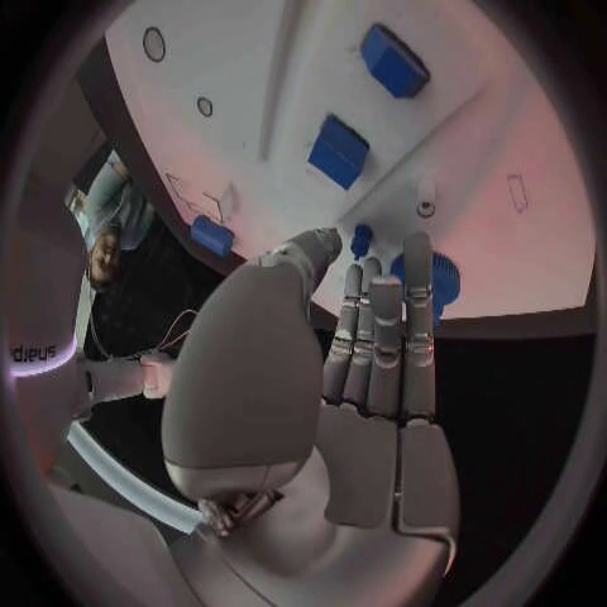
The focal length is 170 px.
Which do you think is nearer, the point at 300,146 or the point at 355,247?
the point at 300,146

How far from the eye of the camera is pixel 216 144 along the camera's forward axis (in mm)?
91

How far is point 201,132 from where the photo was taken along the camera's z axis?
0.083m

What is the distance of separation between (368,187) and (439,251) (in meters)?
0.066

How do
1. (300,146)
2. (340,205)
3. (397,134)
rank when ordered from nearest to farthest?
1. (397,134)
2. (300,146)
3. (340,205)

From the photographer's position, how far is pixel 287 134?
77mm

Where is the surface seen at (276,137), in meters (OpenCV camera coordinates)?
(-0.017, -0.078, 0.082)

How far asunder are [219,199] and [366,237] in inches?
4.94

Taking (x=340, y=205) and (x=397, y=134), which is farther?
(x=340, y=205)

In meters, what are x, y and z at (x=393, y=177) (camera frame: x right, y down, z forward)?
(0.047, -0.054, 0.075)

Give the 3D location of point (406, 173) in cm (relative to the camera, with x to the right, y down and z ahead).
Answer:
(5.2, -5.3, 7.0)

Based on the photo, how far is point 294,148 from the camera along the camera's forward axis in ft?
0.270

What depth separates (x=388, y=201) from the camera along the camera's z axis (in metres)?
0.090

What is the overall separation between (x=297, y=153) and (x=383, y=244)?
8.3cm

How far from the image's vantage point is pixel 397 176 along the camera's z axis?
0.073m

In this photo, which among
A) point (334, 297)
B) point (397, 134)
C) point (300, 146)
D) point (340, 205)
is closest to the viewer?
point (397, 134)

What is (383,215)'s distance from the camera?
101mm

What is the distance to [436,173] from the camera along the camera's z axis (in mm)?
60

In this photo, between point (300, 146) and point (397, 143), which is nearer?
point (397, 143)

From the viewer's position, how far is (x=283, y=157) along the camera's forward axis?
9.1 centimetres

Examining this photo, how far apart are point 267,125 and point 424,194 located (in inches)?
3.60

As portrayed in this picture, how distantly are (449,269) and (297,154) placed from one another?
0.391 feet
